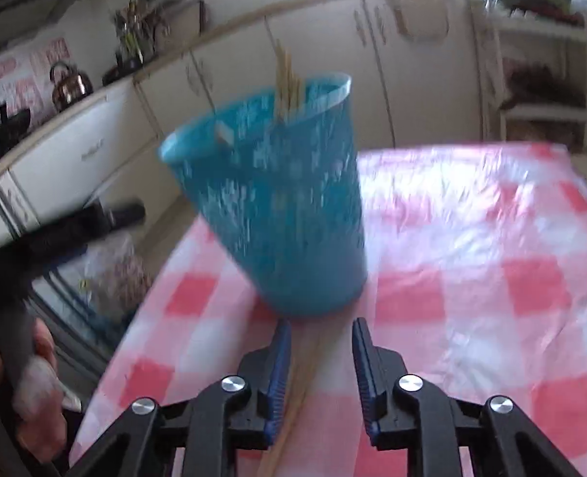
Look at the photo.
I need to know if pixel (x=162, y=120) is closer than 80in to the camera.

Yes.

Which is closer to where the photo was taken from, pixel (x=560, y=333) or pixel (x=286, y=71)? Tell me briefly.

Looks like pixel (x=560, y=333).

Of pixel (x=347, y=195) and pixel (x=166, y=62), which is a longer way from the camera? Answer in a sentence.

Pixel (x=166, y=62) is further.

Where along the depth axis is pixel (x=201, y=95), counting from the camera? Tell me briefly.

Maybe 47.2in.

